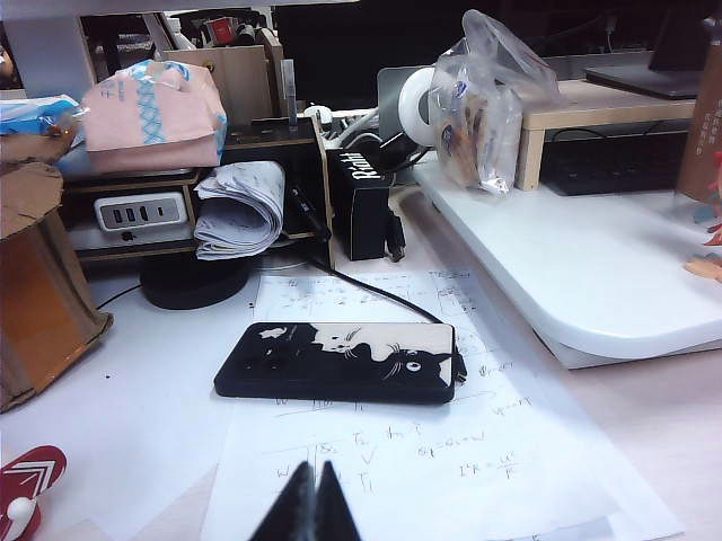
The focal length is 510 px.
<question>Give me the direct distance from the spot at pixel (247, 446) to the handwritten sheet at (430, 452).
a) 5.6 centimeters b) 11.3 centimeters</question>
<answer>b</answer>
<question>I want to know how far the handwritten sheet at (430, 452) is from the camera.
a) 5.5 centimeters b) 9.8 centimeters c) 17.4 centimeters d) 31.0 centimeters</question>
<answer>d</answer>
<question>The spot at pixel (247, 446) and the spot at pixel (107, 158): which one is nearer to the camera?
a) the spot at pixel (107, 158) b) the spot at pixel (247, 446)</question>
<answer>b</answer>
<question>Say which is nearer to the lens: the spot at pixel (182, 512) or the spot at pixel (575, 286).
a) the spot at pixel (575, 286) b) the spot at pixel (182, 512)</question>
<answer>b</answer>
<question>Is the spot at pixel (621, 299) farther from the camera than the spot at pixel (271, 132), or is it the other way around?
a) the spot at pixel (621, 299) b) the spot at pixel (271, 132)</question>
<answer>b</answer>
